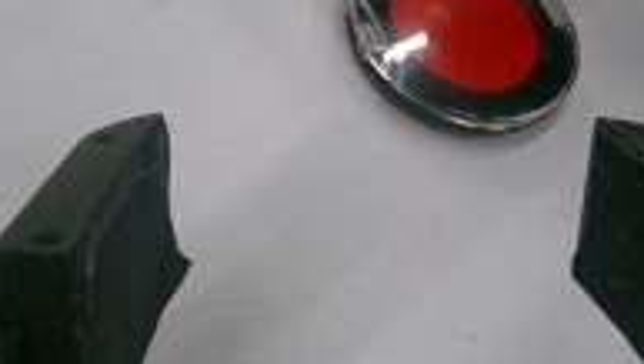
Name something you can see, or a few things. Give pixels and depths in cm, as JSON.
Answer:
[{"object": "case", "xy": [465, 31], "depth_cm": 18.1}]

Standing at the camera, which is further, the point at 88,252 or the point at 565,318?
the point at 565,318

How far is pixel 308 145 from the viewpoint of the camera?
0.163 m

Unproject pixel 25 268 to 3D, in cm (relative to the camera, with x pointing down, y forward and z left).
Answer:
(0.7, 6.1, 2.5)

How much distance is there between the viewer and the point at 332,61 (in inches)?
6.90

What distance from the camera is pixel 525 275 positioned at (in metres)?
0.164

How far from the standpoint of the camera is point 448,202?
0.546ft

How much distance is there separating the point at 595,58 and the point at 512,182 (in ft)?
0.174

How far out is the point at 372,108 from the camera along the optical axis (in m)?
0.172

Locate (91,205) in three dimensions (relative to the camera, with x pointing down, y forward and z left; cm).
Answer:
(0.2, 6.8, 2.2)

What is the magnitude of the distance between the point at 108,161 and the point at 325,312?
0.079 metres

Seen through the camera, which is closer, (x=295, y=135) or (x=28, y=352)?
(x=28, y=352)

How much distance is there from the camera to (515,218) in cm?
17.0

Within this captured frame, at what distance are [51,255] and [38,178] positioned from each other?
9.0cm

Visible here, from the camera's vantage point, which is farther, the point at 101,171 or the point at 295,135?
the point at 295,135

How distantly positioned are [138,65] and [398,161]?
0.063 metres

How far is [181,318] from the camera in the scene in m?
0.139

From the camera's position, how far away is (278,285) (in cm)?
14.7
